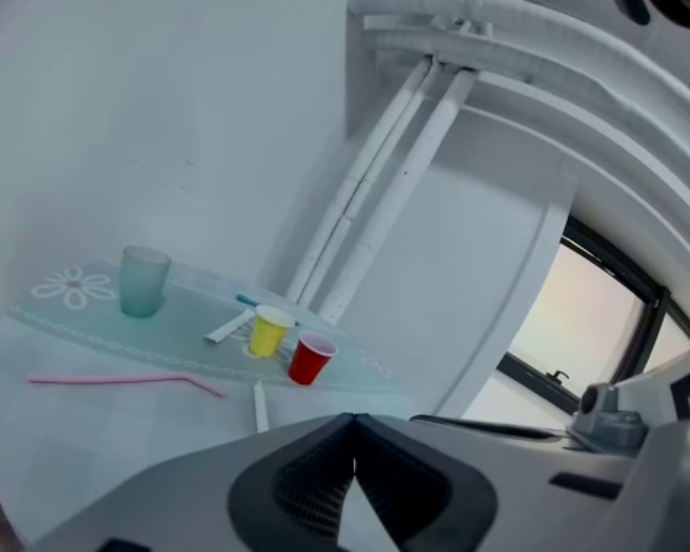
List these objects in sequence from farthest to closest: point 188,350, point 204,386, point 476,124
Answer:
point 476,124 → point 188,350 → point 204,386

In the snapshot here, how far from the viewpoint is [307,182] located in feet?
3.51

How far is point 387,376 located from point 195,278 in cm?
59.2

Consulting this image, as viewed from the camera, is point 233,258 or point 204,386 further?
point 233,258

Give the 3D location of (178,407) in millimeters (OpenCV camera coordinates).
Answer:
(-186, 137, 181)

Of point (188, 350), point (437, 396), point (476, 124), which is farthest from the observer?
point (476, 124)

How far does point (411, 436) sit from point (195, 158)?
2.821 feet

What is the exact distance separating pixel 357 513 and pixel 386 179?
0.92m

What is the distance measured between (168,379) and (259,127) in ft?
2.83

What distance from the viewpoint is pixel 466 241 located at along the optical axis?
0.85m

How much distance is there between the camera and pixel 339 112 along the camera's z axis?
1.00 meters

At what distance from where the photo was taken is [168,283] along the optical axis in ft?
1.41

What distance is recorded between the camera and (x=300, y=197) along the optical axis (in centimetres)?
107.3

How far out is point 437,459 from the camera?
2.13 inches

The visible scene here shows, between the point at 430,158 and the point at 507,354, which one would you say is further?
the point at 507,354

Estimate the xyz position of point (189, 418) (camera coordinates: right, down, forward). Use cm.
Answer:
(-16.9, 14.7, 17.6)

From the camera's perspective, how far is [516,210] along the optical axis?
788 mm

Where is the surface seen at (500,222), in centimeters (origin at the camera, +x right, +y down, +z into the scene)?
(63.9, -24.2, 80.8)

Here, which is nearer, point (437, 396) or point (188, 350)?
point (188, 350)

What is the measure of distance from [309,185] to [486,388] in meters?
1.41

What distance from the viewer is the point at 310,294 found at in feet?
2.77

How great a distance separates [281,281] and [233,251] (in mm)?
302

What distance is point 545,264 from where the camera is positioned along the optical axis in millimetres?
712
